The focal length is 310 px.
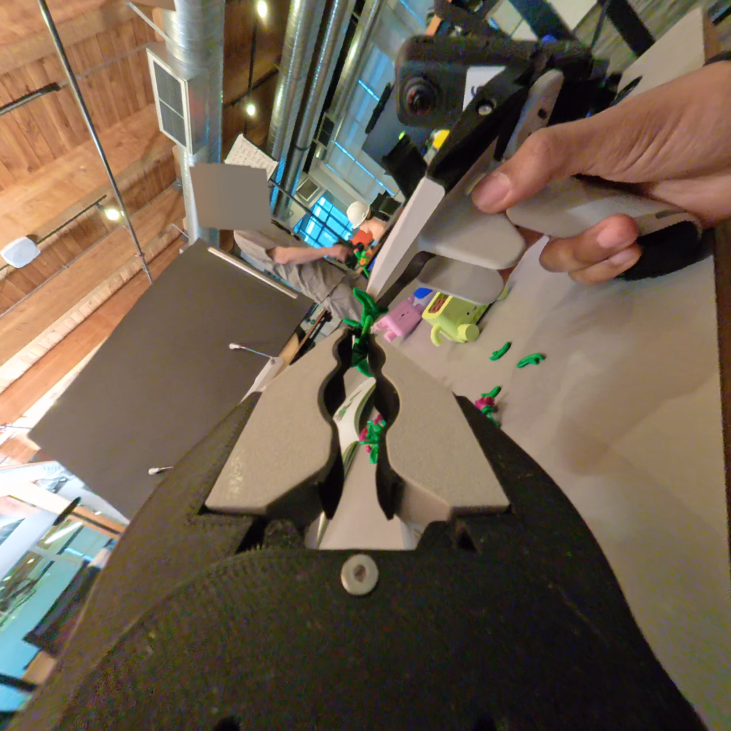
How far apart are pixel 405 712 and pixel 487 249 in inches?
6.11

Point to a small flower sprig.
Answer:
[488,403]

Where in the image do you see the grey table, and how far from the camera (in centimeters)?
[593,434], 14.5 centimeters

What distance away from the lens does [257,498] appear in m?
0.07

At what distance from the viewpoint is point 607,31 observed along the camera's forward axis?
2659 millimetres

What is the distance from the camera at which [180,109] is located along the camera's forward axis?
259.8 cm

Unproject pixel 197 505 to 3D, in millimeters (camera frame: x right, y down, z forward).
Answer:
(-35, 29, 64)

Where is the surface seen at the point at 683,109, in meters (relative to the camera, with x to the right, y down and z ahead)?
(0.122, -0.099, 0.118)

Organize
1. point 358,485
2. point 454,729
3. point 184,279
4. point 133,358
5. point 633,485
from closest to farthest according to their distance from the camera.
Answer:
point 454,729, point 633,485, point 358,485, point 133,358, point 184,279

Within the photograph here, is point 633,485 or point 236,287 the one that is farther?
point 236,287

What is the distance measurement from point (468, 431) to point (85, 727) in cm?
8.1

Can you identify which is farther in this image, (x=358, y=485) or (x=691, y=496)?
(x=358, y=485)

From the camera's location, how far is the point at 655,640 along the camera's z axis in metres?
0.09

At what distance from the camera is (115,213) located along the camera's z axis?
359.7cm

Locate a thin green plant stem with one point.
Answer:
(360,348)

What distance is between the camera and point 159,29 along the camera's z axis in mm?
2217

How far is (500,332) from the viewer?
0.865 ft

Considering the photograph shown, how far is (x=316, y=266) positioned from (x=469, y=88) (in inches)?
77.11

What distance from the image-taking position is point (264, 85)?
446.9 centimetres

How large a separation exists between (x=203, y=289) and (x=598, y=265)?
61.2 cm
